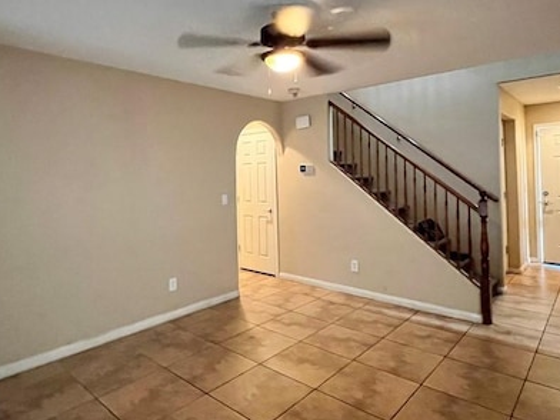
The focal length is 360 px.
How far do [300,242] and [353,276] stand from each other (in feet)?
2.75

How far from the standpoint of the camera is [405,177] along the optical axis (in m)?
4.72

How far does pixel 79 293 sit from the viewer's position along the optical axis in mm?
3128

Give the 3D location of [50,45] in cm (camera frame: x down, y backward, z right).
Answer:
(-127, -258, -176)

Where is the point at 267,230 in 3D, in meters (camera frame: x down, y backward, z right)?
(0.27, -5.42, -0.20)

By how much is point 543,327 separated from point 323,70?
10.2 feet

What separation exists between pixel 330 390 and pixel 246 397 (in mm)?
566

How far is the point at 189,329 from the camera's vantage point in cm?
360

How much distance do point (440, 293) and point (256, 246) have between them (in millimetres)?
2641

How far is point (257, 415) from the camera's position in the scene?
2362 mm

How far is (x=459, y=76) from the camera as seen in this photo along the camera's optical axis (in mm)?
4462

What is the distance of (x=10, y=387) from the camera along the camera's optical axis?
8.62ft

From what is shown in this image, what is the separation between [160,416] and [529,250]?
581 centimetres

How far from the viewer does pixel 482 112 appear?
4.35 m

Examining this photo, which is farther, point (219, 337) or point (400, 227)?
point (400, 227)

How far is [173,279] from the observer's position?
384 cm

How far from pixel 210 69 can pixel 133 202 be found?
1465 millimetres

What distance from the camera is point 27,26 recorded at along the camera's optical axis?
224cm

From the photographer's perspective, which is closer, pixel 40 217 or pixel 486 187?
pixel 40 217

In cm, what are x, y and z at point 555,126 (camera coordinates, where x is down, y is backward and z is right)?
(-129, -557, 409)

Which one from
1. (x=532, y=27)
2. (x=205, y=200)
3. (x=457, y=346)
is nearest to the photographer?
(x=532, y=27)

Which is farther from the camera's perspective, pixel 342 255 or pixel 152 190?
pixel 342 255

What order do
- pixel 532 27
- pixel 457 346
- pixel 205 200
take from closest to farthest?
pixel 532 27 → pixel 457 346 → pixel 205 200
